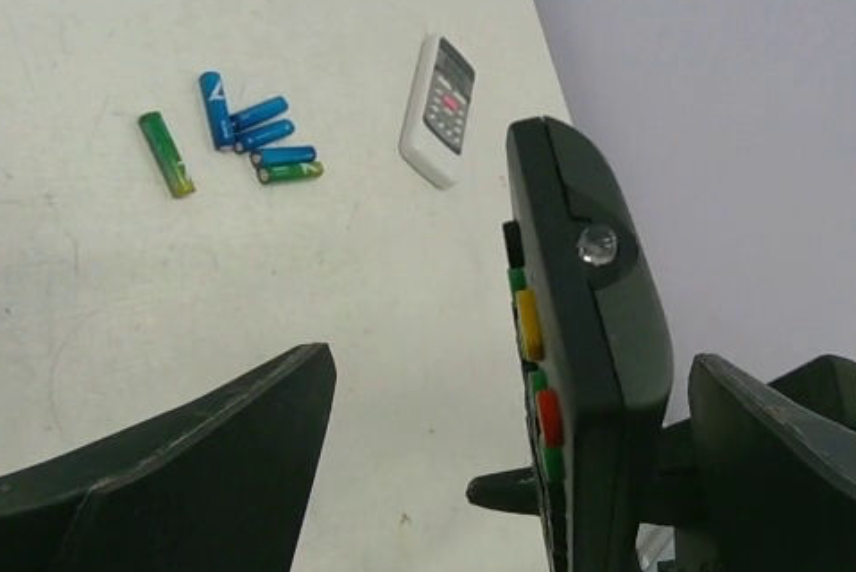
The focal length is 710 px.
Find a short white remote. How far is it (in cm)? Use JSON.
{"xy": [430, 137], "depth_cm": 52.3}
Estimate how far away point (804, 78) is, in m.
0.697
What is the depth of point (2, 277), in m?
0.279
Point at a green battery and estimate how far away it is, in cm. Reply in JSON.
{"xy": [151, 122], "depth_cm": 34.3}
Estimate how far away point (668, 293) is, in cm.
79.7
